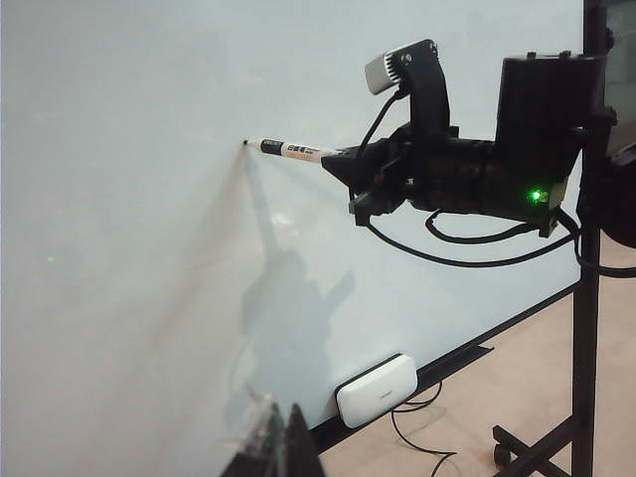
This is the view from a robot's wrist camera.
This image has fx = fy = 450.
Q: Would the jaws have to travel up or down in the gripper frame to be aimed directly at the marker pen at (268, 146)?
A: down
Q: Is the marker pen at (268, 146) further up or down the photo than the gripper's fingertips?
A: up
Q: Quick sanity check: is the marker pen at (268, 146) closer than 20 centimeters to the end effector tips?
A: no
